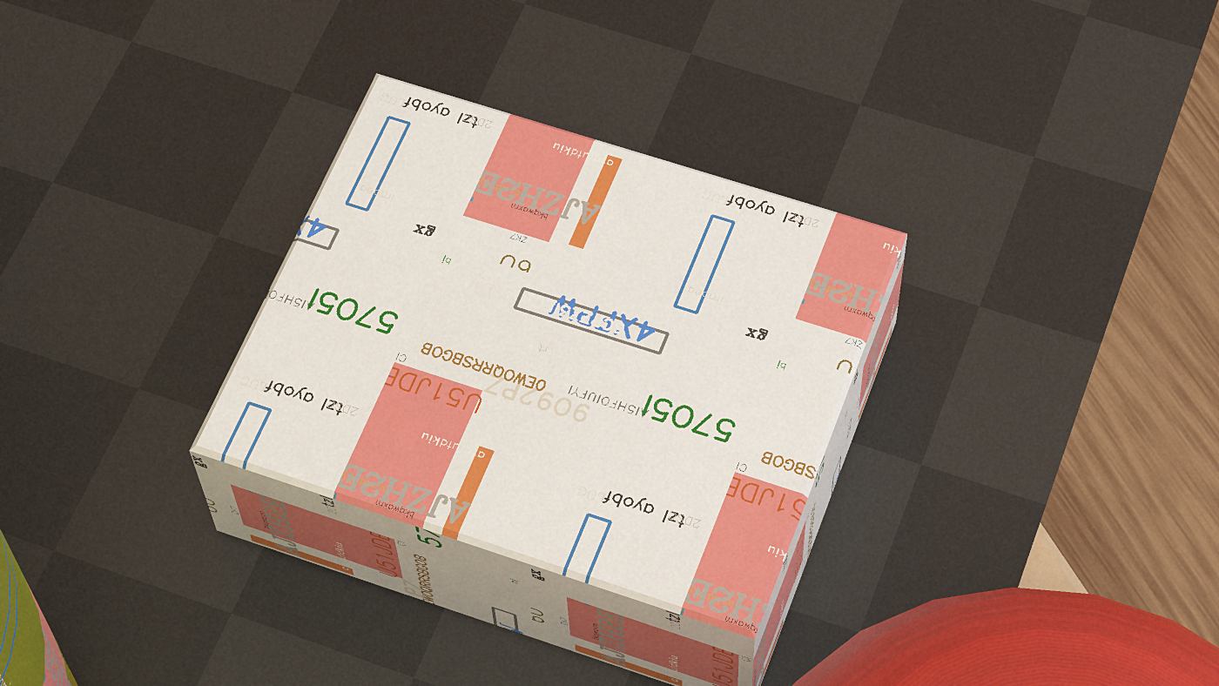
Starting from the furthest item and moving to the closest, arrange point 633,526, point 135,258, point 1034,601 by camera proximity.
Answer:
point 135,258 → point 633,526 → point 1034,601

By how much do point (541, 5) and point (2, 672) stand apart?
16.3cm

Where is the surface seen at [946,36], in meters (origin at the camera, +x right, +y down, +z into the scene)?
(0.055, -0.050, 0.463)

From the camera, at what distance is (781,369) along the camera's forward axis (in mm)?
402

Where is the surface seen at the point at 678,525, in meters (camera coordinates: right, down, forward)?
(0.010, 0.025, 0.391)

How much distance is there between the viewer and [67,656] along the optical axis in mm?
414

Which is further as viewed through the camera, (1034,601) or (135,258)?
(135,258)

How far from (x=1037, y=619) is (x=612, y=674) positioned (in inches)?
3.49

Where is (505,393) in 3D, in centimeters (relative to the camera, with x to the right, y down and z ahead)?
(-1.5, 0.7, 40.1)

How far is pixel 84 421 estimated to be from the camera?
432 mm

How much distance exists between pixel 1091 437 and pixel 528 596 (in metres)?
0.756

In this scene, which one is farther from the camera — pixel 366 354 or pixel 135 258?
pixel 135 258

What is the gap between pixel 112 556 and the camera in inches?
16.59

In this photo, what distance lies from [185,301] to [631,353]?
0.080m

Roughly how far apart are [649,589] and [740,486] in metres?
0.020

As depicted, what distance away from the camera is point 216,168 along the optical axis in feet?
1.490

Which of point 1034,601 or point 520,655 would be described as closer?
point 1034,601

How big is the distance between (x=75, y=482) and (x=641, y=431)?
0.091 meters

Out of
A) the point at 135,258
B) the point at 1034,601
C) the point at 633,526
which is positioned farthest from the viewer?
the point at 135,258

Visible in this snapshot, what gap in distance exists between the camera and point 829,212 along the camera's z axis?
41.4 centimetres

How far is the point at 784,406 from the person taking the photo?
39.9cm

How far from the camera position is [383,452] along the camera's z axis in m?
0.397

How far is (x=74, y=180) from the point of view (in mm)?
454
